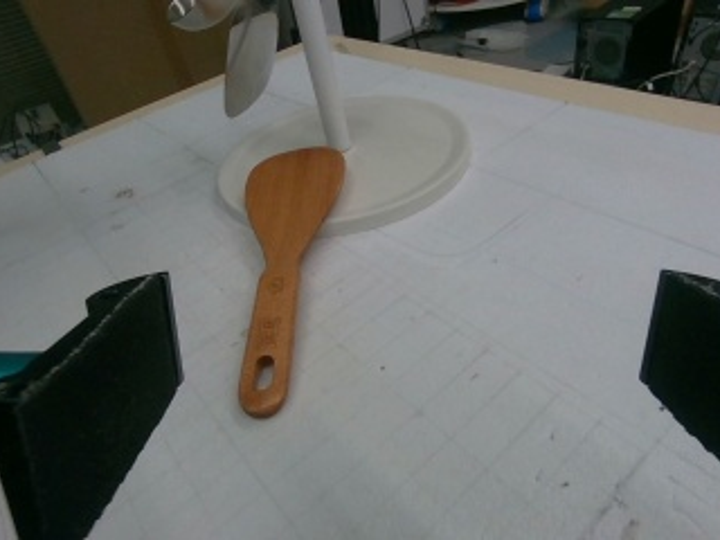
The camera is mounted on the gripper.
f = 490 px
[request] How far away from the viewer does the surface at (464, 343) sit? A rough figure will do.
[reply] Approx. 25 cm
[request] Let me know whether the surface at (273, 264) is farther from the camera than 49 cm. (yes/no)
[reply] No
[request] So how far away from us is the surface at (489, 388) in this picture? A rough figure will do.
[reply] Approx. 22 cm
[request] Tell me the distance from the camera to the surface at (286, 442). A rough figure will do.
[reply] Approx. 22 cm
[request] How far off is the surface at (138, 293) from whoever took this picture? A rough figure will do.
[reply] Approx. 8 cm
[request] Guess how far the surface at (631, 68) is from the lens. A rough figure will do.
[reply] Approx. 148 cm
